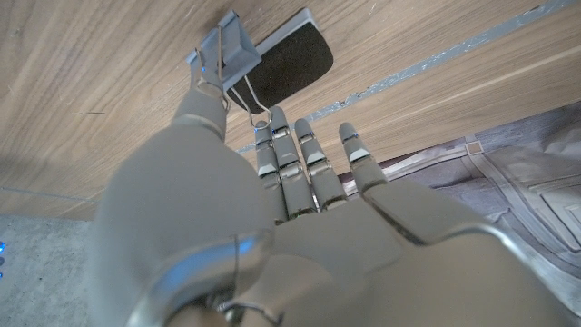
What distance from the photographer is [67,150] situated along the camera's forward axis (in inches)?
12.68

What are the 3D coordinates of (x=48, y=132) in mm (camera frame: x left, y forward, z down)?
(329, 280, -47)

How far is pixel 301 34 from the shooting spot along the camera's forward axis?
170mm

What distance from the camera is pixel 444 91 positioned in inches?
11.64

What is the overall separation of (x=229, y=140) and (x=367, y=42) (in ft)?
0.78

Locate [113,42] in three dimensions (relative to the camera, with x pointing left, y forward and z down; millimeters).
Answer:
(158, 185, -107)

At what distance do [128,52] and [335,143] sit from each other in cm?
32.6

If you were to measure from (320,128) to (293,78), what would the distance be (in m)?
0.15

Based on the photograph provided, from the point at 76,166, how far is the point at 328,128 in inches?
17.97

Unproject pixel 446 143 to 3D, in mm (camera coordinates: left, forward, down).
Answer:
(-350, 442, -50)

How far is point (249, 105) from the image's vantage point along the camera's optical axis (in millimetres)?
230

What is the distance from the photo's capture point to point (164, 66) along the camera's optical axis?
0.21m

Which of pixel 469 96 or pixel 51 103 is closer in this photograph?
pixel 51 103

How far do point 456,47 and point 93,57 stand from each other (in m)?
0.38

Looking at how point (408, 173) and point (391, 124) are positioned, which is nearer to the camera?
point (391, 124)

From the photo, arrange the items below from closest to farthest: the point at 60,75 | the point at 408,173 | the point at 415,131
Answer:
the point at 60,75
the point at 415,131
the point at 408,173

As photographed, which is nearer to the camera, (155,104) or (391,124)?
(155,104)

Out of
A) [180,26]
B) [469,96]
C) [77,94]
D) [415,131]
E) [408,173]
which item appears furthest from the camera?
[408,173]

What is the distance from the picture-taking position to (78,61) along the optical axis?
198mm

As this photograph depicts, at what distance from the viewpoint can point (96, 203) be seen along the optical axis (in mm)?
538

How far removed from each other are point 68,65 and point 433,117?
497mm

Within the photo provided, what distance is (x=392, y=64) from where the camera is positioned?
0.795ft

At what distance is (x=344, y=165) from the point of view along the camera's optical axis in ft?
1.63
